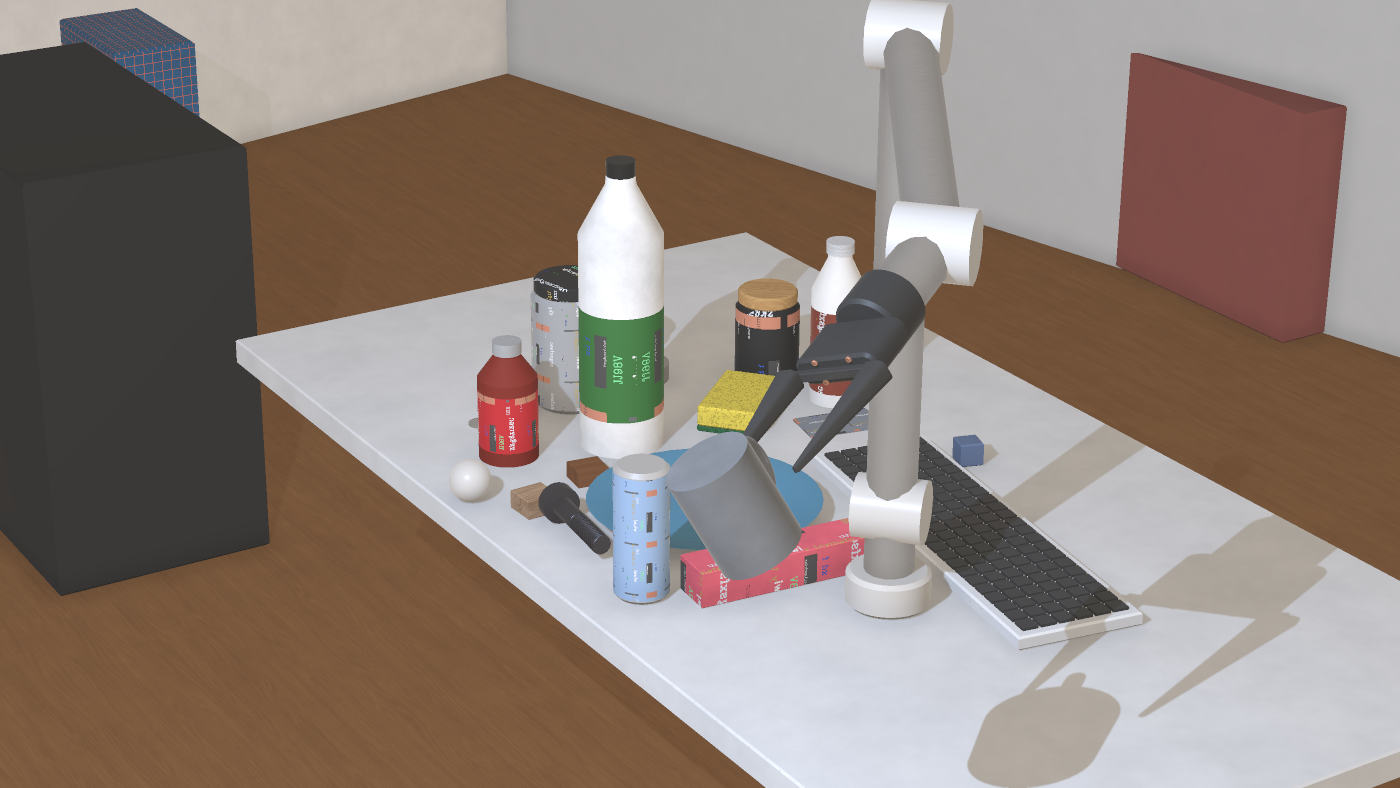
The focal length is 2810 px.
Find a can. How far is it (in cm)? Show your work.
Pixel: (641, 529)
Edge pixels: (641, 454), (641, 604)
Size in pixels = 604 − 454 = 150 px
True size ≈ 14.2 cm
Depth = focal length × true size / size in pixels = 2810 × 14.2 / 150 = 266.0 cm
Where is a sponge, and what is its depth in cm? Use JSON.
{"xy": [732, 402], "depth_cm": 298.3}
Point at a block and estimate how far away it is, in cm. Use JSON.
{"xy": [527, 500], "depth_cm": 277.7}
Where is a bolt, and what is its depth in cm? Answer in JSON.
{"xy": [568, 512], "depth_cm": 273.8}
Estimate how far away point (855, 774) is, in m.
2.340
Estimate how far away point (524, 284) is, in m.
3.379
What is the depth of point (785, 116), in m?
6.323
